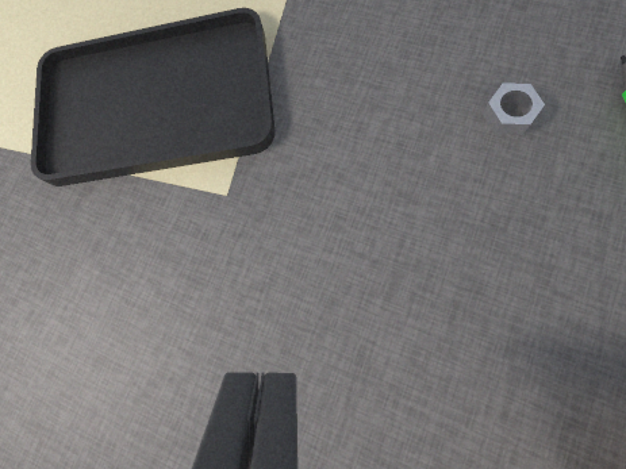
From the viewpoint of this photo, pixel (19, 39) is 317 millimeters away.
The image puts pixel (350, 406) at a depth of 237 millimeters.
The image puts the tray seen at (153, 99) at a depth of 288 millimeters.
